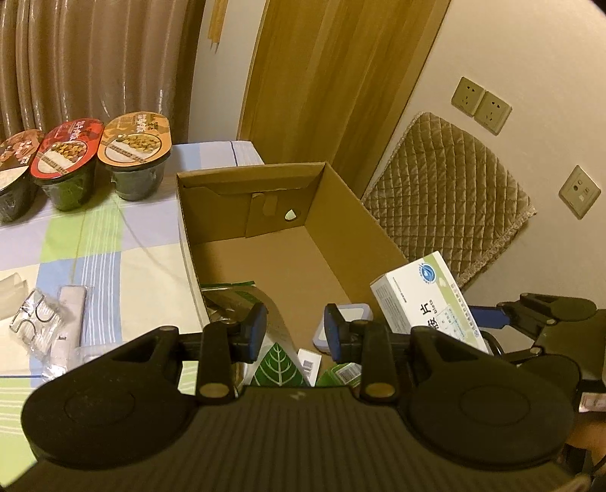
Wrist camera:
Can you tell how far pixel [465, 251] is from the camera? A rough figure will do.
60 cm
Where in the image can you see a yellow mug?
I can't find the yellow mug in this picture.
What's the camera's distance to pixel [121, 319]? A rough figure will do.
29 cm
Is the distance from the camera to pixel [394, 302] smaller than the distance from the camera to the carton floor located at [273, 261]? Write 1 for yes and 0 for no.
1
